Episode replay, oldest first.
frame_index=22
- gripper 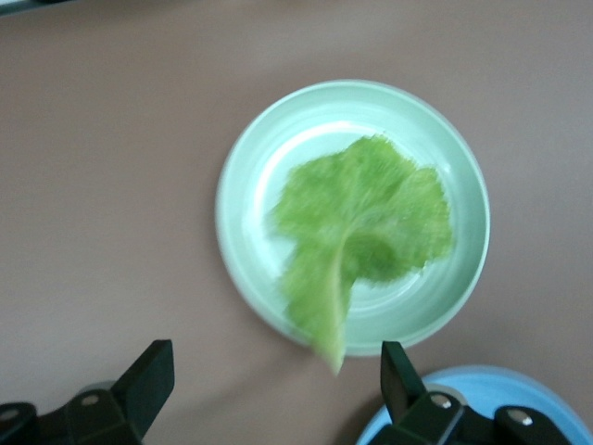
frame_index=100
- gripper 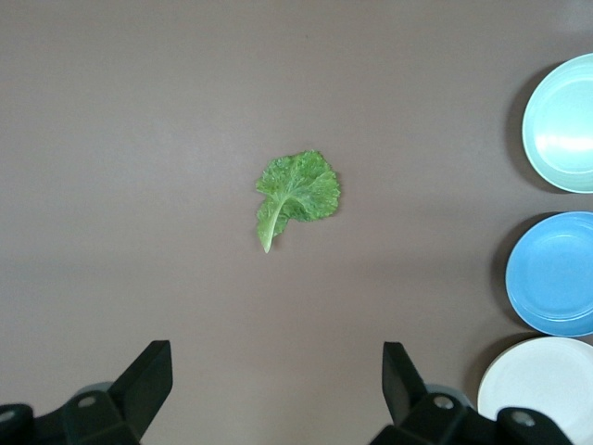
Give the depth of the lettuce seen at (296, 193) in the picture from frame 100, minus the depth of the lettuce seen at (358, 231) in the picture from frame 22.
30.8 cm
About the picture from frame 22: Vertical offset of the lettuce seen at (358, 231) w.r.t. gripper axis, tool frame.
up 5.1 cm
